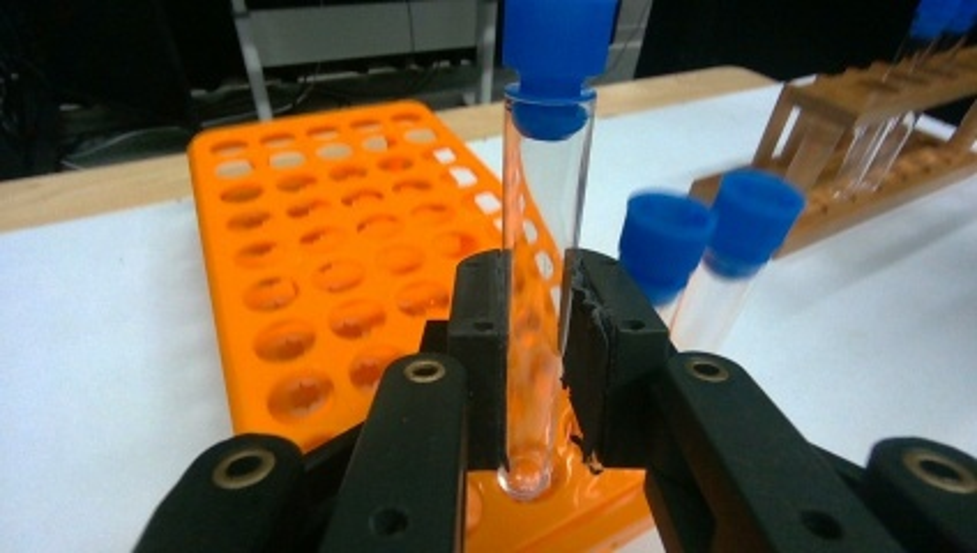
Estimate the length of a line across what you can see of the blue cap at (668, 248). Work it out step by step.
True size ≈ 1.5 cm
Edges: (622, 227), (697, 262)
Size in pixels = sqrt((697 - 622)^2 + (262 - 227)^2) = 83 px
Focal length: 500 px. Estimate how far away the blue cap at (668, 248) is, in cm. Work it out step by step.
Depth = focal length * true size / size in pixels = 500 * 1.5 / 83 = 9.0 cm
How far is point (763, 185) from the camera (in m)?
0.102
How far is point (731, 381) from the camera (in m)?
0.069
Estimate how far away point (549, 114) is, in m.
0.063
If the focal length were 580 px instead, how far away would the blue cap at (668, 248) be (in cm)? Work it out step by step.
Depth = focal length * true size / size in pixels = 580 * 1.5 / 83 = 10.5 cm
